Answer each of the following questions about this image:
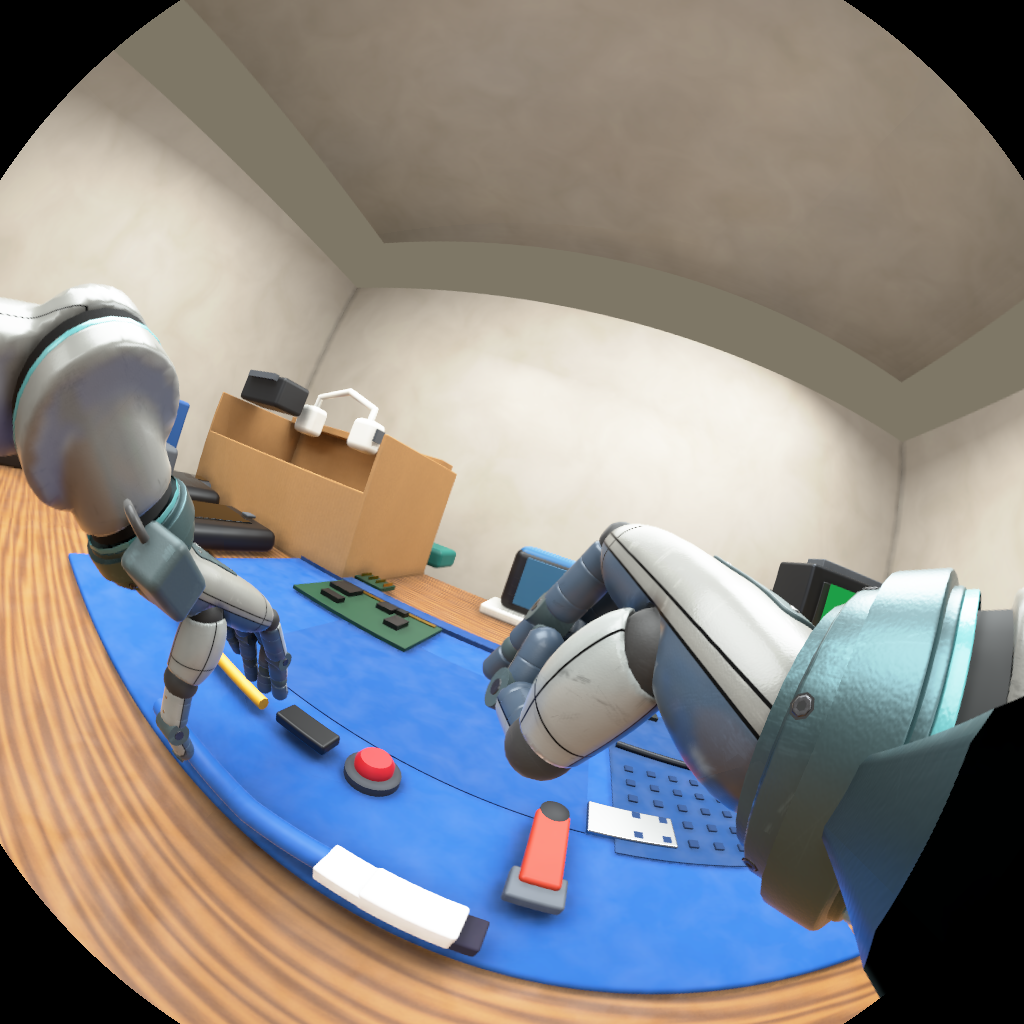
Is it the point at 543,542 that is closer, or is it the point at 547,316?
the point at 543,542

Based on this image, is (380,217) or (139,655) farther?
(380,217)

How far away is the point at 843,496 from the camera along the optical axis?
5.328ft

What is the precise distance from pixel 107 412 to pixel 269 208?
2685 mm

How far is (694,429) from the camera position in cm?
186.9

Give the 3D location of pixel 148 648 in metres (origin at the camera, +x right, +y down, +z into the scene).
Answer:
(-0.386, 0.145, 0.233)

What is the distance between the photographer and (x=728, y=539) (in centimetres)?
177.6

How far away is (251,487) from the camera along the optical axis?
0.857 metres

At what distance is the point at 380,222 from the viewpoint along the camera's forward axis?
7.520 ft

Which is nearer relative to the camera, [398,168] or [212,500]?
[212,500]

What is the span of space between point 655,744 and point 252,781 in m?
0.524

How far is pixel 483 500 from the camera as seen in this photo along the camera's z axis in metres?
2.073

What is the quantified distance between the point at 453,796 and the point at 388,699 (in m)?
0.164

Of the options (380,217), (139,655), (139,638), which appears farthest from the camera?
(380,217)

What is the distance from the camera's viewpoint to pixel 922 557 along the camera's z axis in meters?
1.180

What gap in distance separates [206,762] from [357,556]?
2.226 feet

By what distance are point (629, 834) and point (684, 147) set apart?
237.6 cm

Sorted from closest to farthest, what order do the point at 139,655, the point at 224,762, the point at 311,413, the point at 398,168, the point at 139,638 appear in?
1. the point at 224,762
2. the point at 139,655
3. the point at 139,638
4. the point at 311,413
5. the point at 398,168

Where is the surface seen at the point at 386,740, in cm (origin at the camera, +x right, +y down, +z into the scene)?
(-12.8, 23.4, 31.1)

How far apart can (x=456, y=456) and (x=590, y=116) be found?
2102 millimetres

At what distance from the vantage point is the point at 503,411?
2.102 metres

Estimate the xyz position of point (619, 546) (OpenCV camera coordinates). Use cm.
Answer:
(3.3, 1.1, 10.9)

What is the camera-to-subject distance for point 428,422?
2.193 m
